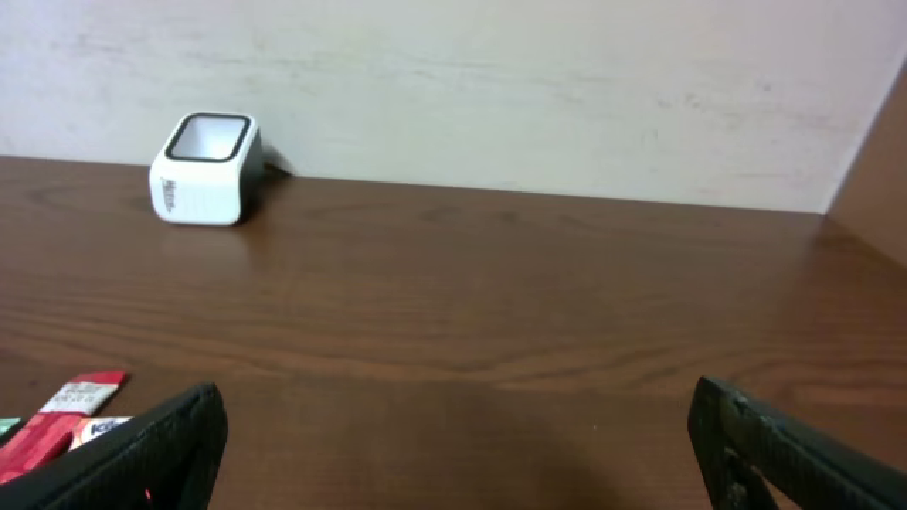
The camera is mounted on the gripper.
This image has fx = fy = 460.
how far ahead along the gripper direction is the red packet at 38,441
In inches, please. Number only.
4.3

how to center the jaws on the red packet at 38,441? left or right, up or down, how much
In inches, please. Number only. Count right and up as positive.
(-8.8, -4.9)

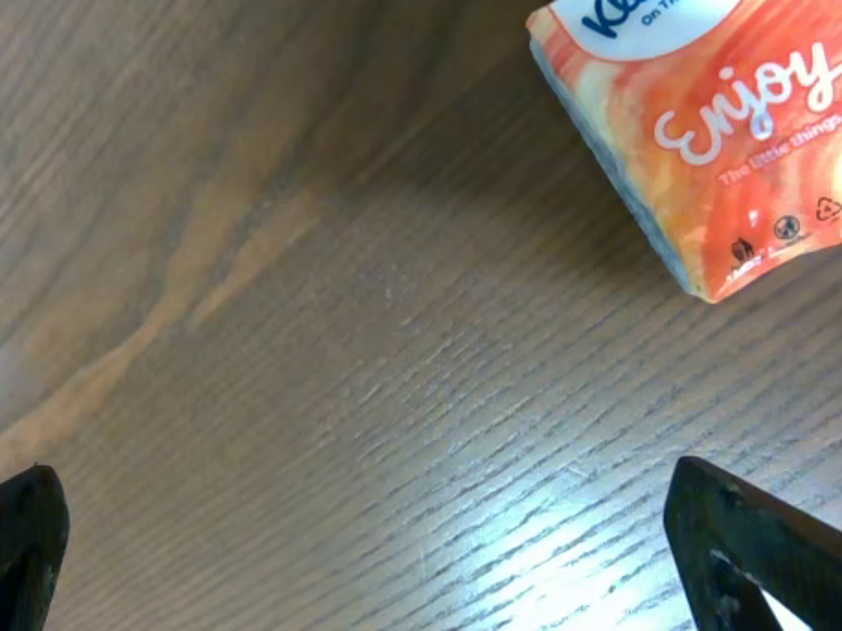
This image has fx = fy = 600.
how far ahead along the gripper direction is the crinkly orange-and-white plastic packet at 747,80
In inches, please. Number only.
1.8

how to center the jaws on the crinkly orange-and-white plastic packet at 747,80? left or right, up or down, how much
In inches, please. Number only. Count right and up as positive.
(2.9, 2.4)

